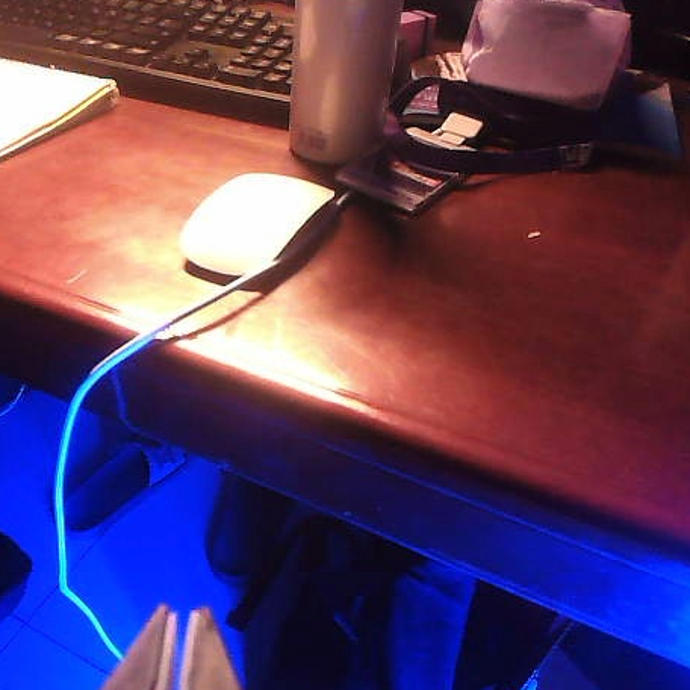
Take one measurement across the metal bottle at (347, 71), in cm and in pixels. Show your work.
True size ≈ 6.4 cm
Edges: (293, 68), (393, 74)
Size in pixels = √((393 - 293)² + (74 - 68)²) = 100 px
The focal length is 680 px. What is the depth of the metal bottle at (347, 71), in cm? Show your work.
Depth = focal length × true size / size in pixels = 680 × 6.4 / 100 = 43.5 cm
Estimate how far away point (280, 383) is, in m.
0.294
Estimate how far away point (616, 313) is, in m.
0.334
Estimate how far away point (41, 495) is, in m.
1.208
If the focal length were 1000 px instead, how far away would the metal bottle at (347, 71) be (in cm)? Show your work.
Depth = focal length × true size / size in pixels = 1000 × 6.4 / 100 = 64.0 cm
